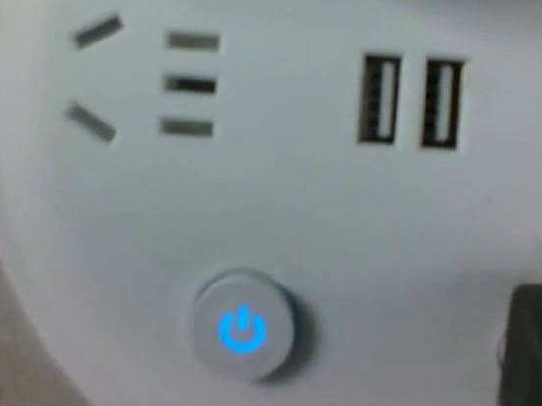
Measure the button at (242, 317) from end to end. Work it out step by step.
Physical size ≈ 1.6 cm
Edges: (242, 271), (242, 380)
Size in pixels = 380 - 271 = 109 px
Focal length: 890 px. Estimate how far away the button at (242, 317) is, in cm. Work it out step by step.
Depth = focal length · physical size / size in pixels = 890 · 1.6 / 109 = 13.1 cm
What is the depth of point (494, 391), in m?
0.128
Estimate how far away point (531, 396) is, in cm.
10.8
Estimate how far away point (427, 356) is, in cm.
12.8
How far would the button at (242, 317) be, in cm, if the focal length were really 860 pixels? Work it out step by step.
Depth = focal length · physical size / size in pixels = 860 · 1.6 / 109 = 12.6 cm
